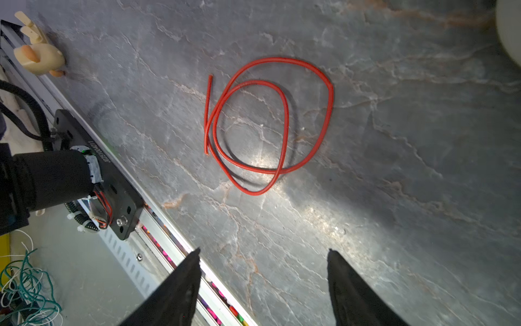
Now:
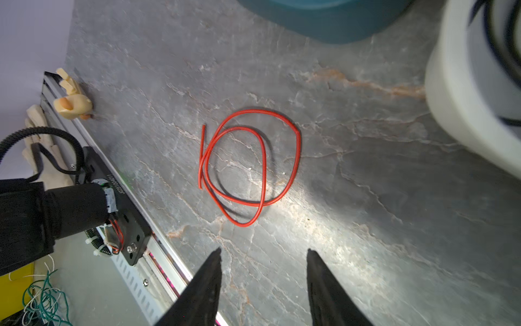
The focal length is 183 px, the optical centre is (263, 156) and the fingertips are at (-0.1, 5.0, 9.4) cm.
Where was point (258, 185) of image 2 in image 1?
[272, 144]
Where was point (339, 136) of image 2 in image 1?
[375, 80]
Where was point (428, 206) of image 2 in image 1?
[476, 157]
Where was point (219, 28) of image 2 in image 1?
out of view
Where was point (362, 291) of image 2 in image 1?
[388, 254]
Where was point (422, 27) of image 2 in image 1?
out of view
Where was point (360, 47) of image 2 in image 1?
out of view
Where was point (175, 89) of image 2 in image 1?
[168, 33]
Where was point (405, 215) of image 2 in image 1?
[446, 168]
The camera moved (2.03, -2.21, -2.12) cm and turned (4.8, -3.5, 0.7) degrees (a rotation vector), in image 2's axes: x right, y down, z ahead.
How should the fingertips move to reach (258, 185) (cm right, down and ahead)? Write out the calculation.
Same point in image 1: (272, 144)
Lens distortion: small, but non-square pixels can throw off triangulation
Depth ~ 16.9 cm
Right of the camera ~ -0.4 cm
Down from the camera ~ 2.5 cm
From the fingertips = (right, down, depth) - fingertips = (-0.4, 2.5, 16.9) - (-0.1, 5.0, 9.4) = (-0.3, -2.5, 7.5) cm
Is that point where the fingertips would close? no
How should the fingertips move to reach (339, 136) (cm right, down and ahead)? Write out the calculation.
Same point in image 1: (375, 80)
Lens distortion: small
With the camera's turn undone = (375, 80) rotated by (-4.8, 3.5, -0.7) degrees = (386, 93)
Parallax in x = 386 - 339 = 47 px
Pixels from centre = 386 - 263 = 123 px
Depth = (focal length * move right - pixels from centre * move ahead) / parallax = (183 * 2.03 - 123 * (-2.12)) / 47 = (371.49 - (-260.76)) / 47 = 632.25 / 47 = 13.5 cm
Right of the camera = (x - centre x) * depth / focal length = (339 - 263) * 13.5 / 183 = 5.6 cm
Down from the camera = (y - centre y) * depth / focal length = (136 - 156) * 13.5 / 183 = -1.5 cm
From the fingertips = (right, down, depth) - fingertips = (5.6, -1.5, 13.5) - (-0.1, 5.0, 9.4) = (5.7, -6.5, 4.1) cm
Is that point where the fingertips would close? no
